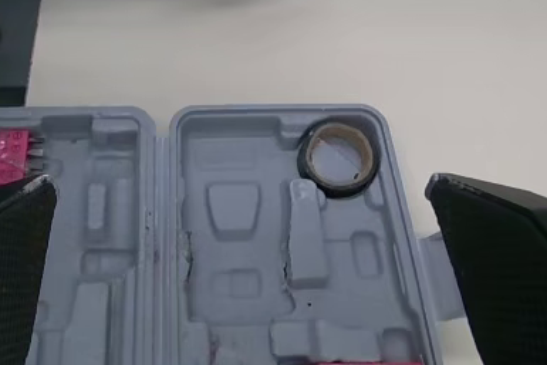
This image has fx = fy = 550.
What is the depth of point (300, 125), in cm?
31.1
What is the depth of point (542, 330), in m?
0.070
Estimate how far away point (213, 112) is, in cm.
30.9
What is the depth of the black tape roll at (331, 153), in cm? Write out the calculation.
Physical size ≈ 4.3 cm
Edges: (306, 134), (370, 183)
Apparent size = √((370 - 306)² + (183 - 134)²) = 81 px
Distance from the camera = focal length · physical size / apparent size = 550 · 4.3 / 81 = 29.2 cm
